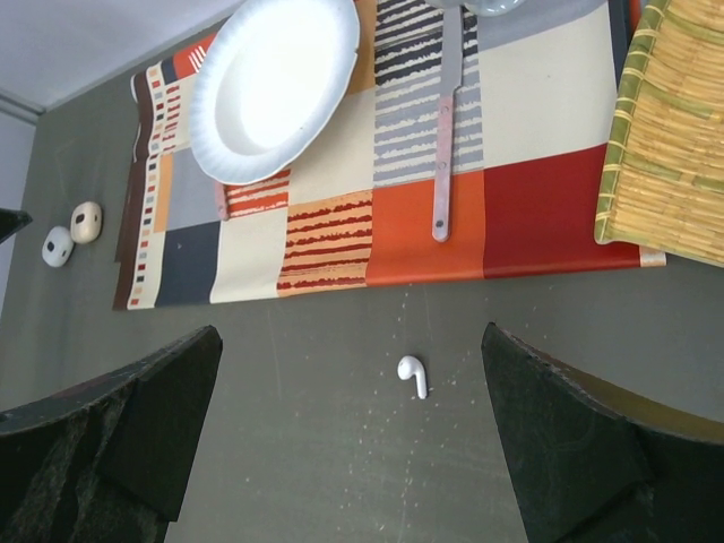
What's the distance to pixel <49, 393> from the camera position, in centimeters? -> 57.6 centimeters
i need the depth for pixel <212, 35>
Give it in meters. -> 0.503 meters
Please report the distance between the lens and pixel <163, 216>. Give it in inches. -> 20.4 inches
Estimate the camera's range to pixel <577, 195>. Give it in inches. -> 11.2 inches
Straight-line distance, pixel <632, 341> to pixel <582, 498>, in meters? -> 0.210 meters
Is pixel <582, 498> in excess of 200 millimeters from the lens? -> nope
